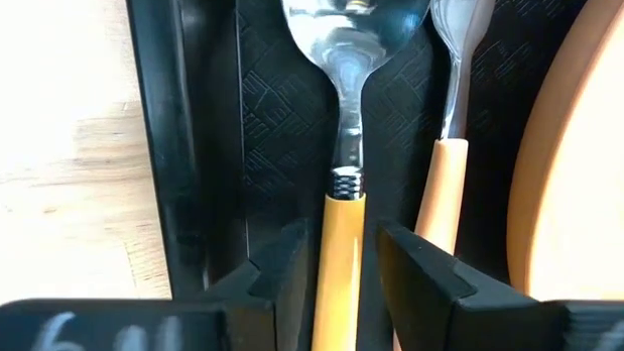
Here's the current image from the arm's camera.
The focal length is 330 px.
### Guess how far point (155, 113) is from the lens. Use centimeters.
8

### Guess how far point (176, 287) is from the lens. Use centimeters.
9

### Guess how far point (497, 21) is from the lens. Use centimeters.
11

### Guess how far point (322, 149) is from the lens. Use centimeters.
11

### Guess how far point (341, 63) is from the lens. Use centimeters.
10

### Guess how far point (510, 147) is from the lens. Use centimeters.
13

